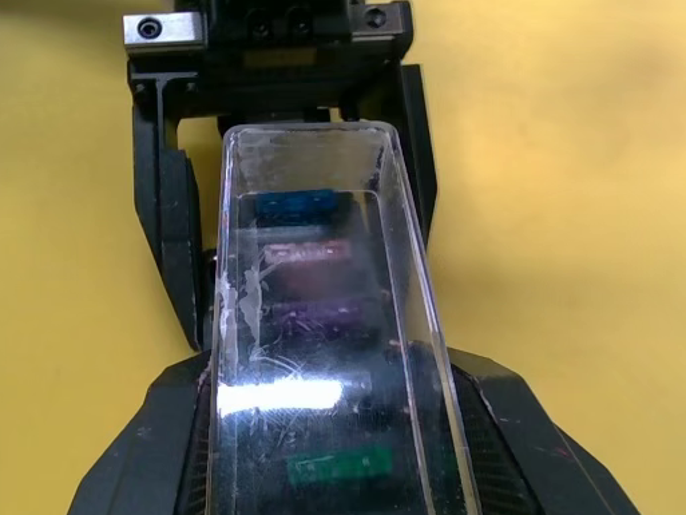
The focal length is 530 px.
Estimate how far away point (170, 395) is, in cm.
8.1
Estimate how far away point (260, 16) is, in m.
0.126
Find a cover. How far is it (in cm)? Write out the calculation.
Position in the image: (333, 384)
Edge pixels: (213, 375), (450, 369)
Apparent span = √((450 - 213)² + (375 - 369)²) = 237 px
Physical span ≈ 4.0 cm
Distance from the camera = focal length × physical span / apparent span = 530 × 4.0 / 237 = 8.9 cm
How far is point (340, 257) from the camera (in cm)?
11.1
